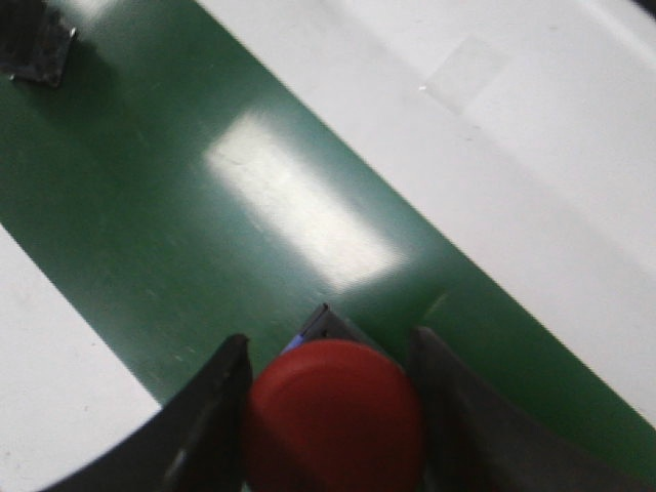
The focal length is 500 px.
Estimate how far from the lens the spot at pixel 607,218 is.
Somewhere near 11.4 inches.

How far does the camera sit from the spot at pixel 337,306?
Maybe 9.2 inches.

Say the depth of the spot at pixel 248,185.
Depth: 9.7 inches.

